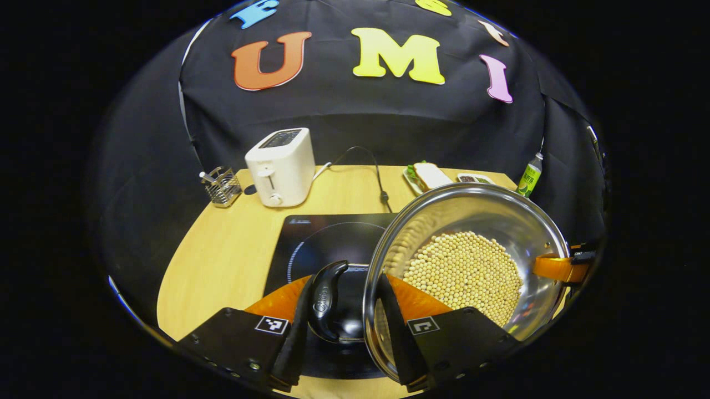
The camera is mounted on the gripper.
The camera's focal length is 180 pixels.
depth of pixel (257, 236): 12.9 in.
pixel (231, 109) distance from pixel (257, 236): 20.7 in.
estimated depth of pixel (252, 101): 17.3 in.
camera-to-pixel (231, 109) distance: 17.1 in.
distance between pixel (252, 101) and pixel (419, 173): 23.9 in.
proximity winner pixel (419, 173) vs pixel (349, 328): Pixel (349, 328).
